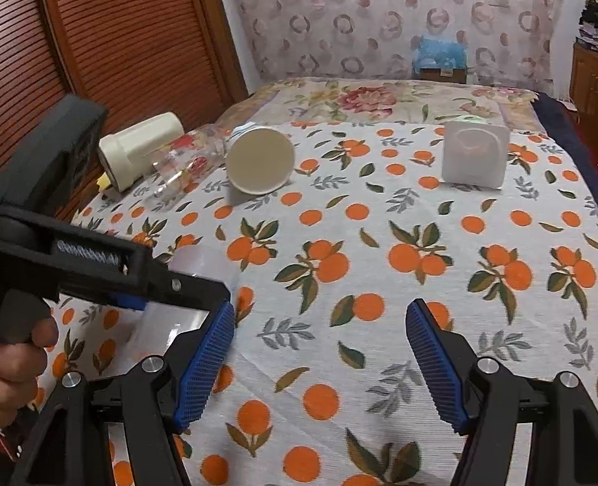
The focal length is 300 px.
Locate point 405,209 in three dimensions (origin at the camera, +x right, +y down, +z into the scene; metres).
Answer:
(0.092, -0.028, 0.250)

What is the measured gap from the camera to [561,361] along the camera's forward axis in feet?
0.406

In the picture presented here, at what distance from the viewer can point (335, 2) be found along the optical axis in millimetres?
1570

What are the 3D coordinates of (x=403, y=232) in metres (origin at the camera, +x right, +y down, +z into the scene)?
(0.083, -0.008, 0.233)

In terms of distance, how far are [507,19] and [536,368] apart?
84.04 inches

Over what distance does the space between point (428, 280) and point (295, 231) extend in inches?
4.69

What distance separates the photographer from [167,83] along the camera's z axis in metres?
1.017

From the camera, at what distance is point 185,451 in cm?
14.6

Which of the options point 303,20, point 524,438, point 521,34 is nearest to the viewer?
point 524,438

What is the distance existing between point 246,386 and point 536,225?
0.850 ft

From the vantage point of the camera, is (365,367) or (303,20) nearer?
(365,367)

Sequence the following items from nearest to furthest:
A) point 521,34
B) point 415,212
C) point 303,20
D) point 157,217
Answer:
point 415,212
point 157,217
point 521,34
point 303,20

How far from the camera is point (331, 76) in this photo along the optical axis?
2.010 m

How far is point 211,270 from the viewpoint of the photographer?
0.675ft

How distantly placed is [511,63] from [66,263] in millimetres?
2255

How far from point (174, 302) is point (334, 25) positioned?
221.7cm

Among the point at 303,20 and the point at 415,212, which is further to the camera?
the point at 303,20

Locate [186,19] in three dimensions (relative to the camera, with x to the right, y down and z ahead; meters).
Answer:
(-0.520, -0.965, 0.993)

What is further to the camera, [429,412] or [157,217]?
[157,217]

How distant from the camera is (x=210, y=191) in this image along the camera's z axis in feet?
1.133

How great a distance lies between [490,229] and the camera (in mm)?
211

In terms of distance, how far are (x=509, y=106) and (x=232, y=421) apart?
133.6cm

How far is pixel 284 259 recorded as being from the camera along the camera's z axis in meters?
0.243
